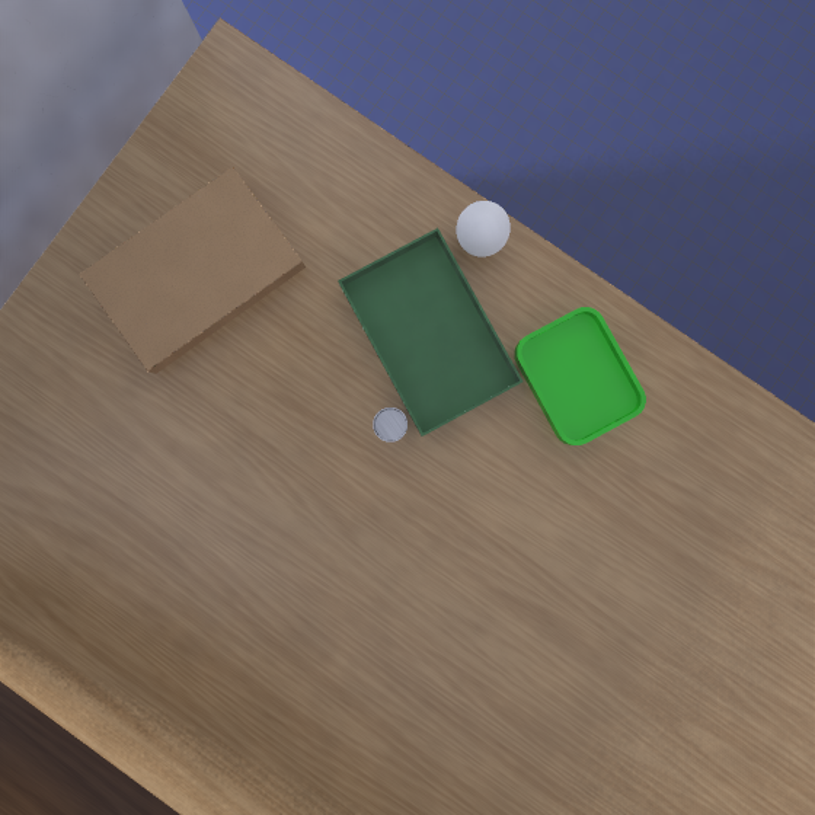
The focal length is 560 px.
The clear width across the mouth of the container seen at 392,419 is 3 centimeters.
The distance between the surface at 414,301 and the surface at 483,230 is 11 centimeters.
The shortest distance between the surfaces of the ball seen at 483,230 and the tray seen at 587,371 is 9 centimeters.
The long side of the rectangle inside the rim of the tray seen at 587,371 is 12 centimeters.
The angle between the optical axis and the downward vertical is 3°.
